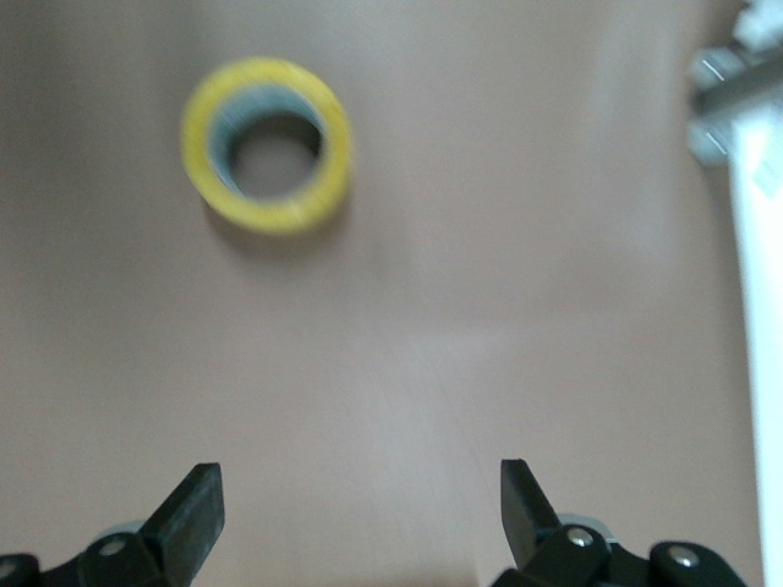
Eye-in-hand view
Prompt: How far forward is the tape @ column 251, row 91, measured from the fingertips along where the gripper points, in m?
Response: Approx. 0.194 m

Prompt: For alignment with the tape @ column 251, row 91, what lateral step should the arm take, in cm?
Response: Left 8.9 cm

